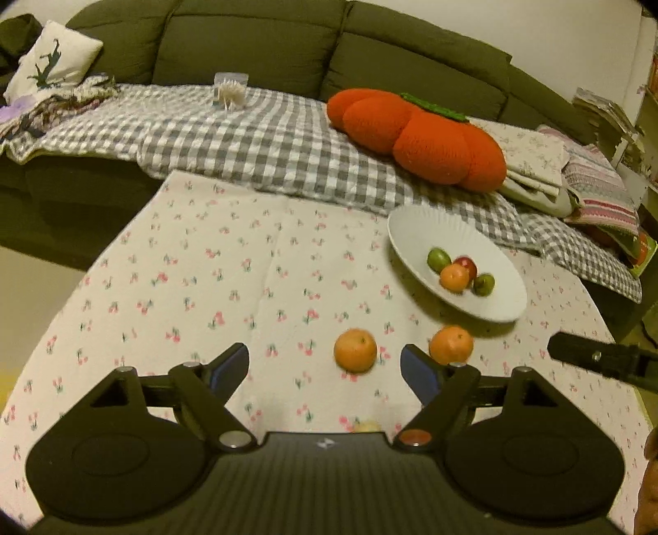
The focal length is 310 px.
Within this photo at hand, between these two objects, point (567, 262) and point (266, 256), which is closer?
point (266, 256)

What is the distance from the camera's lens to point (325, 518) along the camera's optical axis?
0.039 metres

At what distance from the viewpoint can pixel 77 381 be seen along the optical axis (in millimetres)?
169

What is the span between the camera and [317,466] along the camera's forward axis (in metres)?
0.052

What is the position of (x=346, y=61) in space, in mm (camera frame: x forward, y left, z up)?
(762, -64, 648)

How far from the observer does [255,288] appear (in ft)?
0.949

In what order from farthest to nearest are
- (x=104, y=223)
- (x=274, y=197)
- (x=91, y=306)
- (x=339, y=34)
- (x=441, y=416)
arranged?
(x=339, y=34), (x=104, y=223), (x=274, y=197), (x=91, y=306), (x=441, y=416)

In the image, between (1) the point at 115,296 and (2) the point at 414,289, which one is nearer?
(1) the point at 115,296

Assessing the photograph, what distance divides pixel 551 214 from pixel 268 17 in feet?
3.196

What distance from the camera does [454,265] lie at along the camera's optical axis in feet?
1.099

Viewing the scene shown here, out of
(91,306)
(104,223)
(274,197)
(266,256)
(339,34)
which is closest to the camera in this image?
(91,306)

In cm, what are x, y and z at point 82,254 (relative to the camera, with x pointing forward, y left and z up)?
(52.9, 54.7, 4.8)

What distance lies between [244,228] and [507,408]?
33.7 centimetres

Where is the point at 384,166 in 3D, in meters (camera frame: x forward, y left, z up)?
(0.463, -0.095, 0.176)

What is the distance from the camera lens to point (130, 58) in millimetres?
655

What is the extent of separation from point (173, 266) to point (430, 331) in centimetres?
26.9

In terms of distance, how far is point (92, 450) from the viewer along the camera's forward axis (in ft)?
0.145

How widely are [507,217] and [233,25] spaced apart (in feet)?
3.044

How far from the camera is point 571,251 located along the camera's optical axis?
0.507 metres

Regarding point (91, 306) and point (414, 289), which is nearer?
point (91, 306)

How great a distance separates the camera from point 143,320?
0.228 m

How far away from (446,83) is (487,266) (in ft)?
2.307

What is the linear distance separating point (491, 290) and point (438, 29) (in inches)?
36.55
